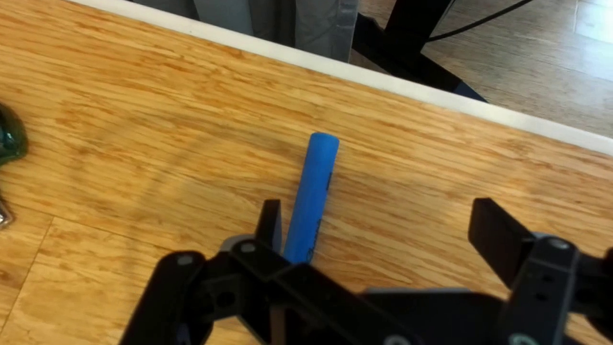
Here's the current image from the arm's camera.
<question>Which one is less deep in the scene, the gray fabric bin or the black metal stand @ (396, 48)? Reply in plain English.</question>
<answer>That would be the gray fabric bin.</answer>
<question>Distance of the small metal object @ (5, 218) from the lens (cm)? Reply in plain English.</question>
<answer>Maybe 20.1 cm.</answer>
